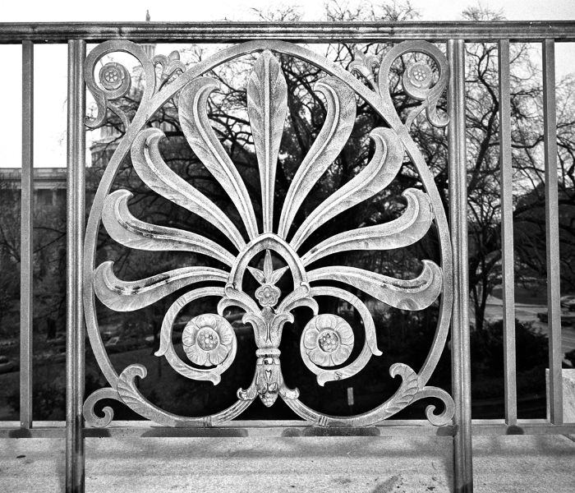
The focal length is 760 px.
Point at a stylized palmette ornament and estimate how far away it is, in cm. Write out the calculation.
Pixel: (269, 241)
Edges: (262, 41), (272, 403)
Size in the image = sqrt((272 - 262)^2 + (403 - 41)^2) = 362 px
True size ≈ 71.7 cm
Distance from the camera = focal length * true size / size in the image = 760 * 71.7 / 362 = 150.5 cm
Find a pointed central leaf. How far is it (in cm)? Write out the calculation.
Pixel: (267, 124)
Edges: (267, 50), (267, 231)
Size in the image = 231 - 50 = 181 px
True size ≈ 36.2 cm
Distance from the camera = focal length * true size / size in the image = 760 * 36.2 / 181 = 152.0 cm
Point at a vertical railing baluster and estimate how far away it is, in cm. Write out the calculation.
Pixel: (26, 235)
Edges: (23, 426), (29, 41)
Size in the image = sqrt((29 - 23)^2 + (426 - 41)^2) = 385 px
True size ≈ 75.9 cm
Distance from the camera = focal length * true size / size in the image = 760 * 75.9 / 385 = 149.8 cm
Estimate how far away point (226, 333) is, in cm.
148.2
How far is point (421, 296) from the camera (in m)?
1.490
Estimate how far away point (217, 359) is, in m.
1.481
